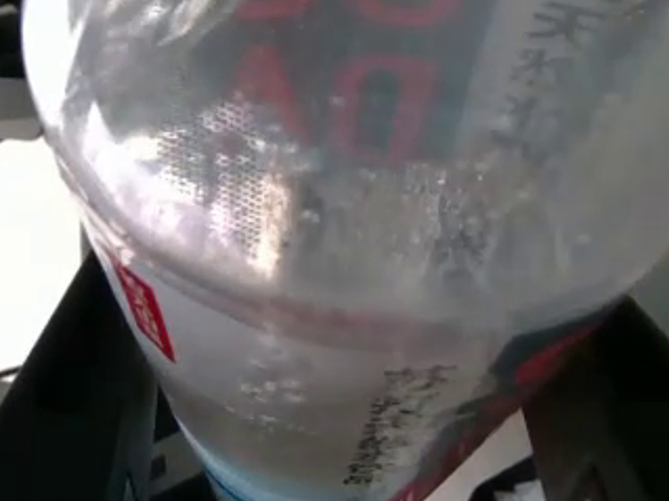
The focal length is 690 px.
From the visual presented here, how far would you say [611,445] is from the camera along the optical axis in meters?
0.081

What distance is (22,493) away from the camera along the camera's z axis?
7.0cm

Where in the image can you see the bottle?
(393, 177)

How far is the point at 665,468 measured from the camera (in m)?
0.076

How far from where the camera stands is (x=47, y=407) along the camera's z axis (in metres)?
0.080

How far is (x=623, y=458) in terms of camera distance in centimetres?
7.8
